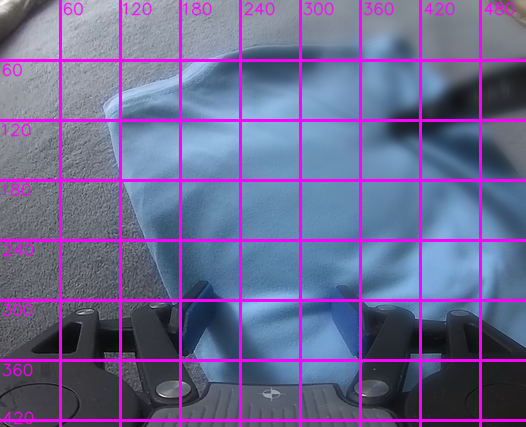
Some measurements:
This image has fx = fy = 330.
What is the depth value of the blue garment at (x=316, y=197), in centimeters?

18.2 centimetres

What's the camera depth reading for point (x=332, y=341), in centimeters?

14.7 centimetres

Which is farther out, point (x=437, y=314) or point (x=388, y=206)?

Point (x=388, y=206)

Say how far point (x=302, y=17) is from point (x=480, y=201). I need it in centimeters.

24.3 centimetres

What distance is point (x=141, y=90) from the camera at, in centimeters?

21.7 centimetres

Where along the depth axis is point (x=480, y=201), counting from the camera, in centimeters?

18.5 centimetres

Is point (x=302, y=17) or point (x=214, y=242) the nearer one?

Point (x=214, y=242)

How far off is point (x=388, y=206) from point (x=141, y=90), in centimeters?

18.3 centimetres

